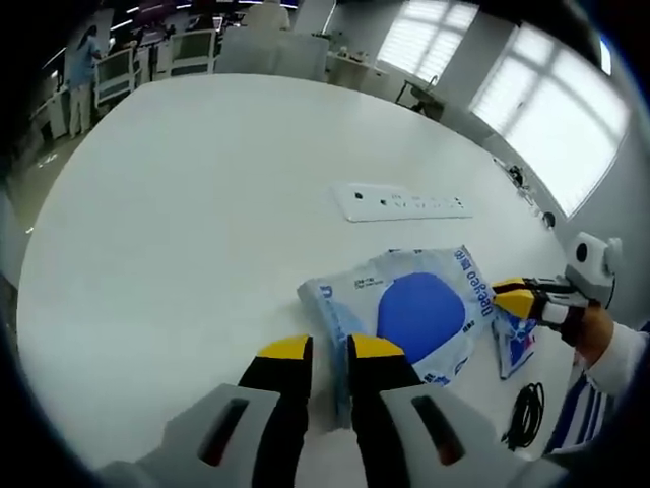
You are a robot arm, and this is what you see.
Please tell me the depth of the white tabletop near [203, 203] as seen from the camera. 17.6 centimetres.
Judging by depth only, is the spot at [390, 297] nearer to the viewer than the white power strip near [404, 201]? Yes.
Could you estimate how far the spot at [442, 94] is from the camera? 209.4 centimetres.
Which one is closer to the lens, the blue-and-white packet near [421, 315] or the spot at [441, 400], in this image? The spot at [441, 400].
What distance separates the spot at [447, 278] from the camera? 20.3 centimetres.
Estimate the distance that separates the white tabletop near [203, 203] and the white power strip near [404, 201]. 24.6 centimetres.
